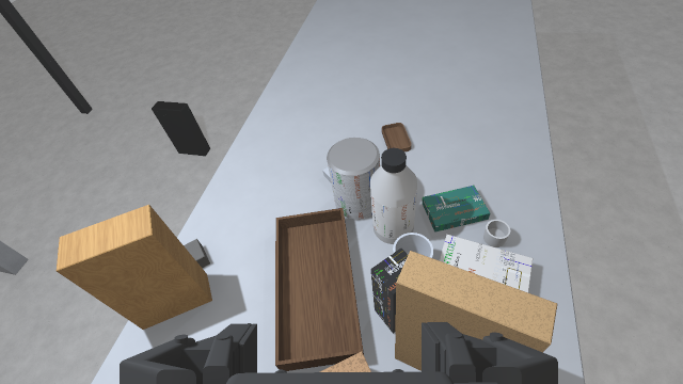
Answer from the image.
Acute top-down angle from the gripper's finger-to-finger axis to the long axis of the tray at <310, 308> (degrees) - 84 degrees
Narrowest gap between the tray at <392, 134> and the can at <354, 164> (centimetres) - 8.2 centimeters
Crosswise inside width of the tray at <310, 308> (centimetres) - 9.4 centimeters
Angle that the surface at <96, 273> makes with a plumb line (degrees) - 0 degrees
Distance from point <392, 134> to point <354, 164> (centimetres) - 21.2 centimeters
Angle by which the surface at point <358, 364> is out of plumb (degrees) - 90 degrees
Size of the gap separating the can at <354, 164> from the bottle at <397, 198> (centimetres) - 0.6 centimeters
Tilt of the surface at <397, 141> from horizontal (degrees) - 1 degree
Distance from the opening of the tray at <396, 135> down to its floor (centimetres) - 0.8 centimeters
